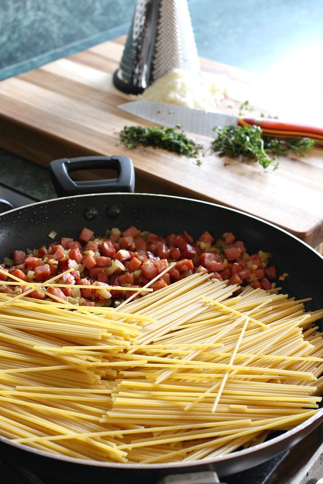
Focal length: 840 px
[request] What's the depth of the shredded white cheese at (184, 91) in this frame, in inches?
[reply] 43.5
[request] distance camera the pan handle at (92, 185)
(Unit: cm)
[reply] 91.7
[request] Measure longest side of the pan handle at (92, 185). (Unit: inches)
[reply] 3.6
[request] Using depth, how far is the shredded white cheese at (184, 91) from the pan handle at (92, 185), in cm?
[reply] 25.6
